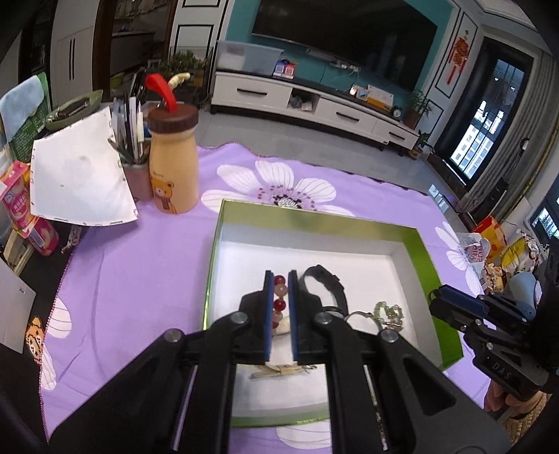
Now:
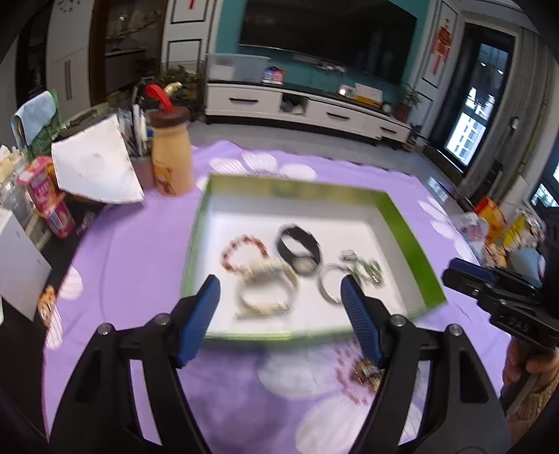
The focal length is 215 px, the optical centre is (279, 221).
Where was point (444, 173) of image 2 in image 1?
[447, 184]
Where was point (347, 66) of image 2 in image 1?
[360, 66]
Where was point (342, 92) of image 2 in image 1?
[353, 92]
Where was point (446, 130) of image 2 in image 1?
[453, 141]
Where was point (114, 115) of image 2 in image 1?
[107, 108]
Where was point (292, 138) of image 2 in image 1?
[298, 135]
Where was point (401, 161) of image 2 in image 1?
[406, 168]
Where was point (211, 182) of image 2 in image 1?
[224, 209]
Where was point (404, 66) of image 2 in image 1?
[418, 72]
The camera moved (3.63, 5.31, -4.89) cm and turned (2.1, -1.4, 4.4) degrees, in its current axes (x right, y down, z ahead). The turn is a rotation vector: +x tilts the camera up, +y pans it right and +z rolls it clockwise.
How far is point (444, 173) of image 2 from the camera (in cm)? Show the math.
Same point in image 1: (447, 184)
Lens distortion: too large to triangulate
Depth ≈ 209.5 cm
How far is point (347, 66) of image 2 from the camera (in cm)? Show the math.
Same point in image 1: (360, 66)
Lens distortion: too large to triangulate
Depth ≈ 158.6 cm
